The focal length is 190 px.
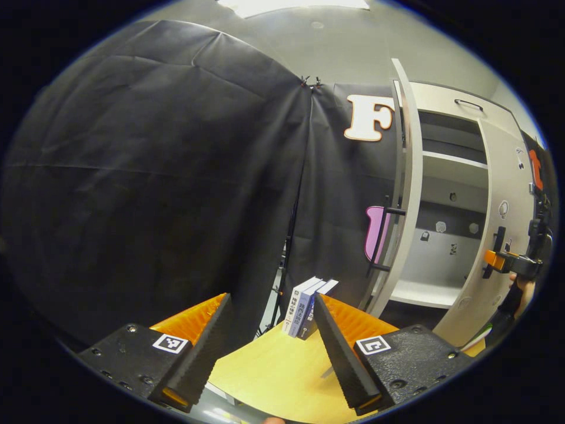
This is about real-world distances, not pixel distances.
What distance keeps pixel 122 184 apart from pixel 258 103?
0.54 meters

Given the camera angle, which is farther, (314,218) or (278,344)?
(314,218)

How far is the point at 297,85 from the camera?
78.0 cm

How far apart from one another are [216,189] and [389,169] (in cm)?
65.2

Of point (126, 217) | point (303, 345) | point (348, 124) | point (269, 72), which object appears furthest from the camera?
point (348, 124)

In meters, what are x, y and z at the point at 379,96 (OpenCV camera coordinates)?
(0.480, -0.634, 0.661)

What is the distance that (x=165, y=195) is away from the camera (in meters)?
0.39

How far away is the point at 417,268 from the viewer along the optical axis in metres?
0.56

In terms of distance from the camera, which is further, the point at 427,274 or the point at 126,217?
the point at 427,274

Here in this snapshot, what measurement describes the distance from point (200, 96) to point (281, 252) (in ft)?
2.36

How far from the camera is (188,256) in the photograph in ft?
1.55

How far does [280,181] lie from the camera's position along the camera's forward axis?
2.429ft

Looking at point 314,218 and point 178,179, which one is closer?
point 178,179

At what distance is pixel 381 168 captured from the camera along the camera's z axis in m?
0.68

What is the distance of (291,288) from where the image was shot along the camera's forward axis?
854mm

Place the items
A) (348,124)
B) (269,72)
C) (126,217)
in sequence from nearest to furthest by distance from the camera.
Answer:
1. (126,217)
2. (269,72)
3. (348,124)

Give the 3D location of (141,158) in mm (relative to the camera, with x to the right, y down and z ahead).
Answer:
(-319, -142, 325)

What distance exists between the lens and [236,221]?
1.955 feet

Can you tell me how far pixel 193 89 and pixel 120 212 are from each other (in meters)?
0.41

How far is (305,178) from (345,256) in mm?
423

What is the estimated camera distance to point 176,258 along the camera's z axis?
0.44m

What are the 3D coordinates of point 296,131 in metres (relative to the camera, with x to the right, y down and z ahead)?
(0.068, -0.415, 0.779)

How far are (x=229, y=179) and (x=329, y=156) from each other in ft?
1.61
